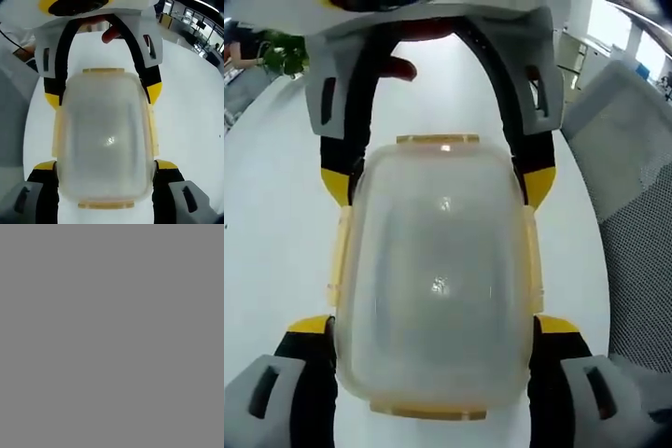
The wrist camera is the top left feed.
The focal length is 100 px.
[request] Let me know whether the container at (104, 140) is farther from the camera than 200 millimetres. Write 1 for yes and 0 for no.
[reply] 0
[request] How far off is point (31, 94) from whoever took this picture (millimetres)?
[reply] ~206 millimetres
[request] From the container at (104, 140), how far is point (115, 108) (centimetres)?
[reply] ~5.1 centimetres
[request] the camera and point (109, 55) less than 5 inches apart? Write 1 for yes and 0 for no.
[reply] 0
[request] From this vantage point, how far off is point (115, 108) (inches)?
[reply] ~6.1 inches
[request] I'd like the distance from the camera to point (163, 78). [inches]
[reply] ~9.4 inches
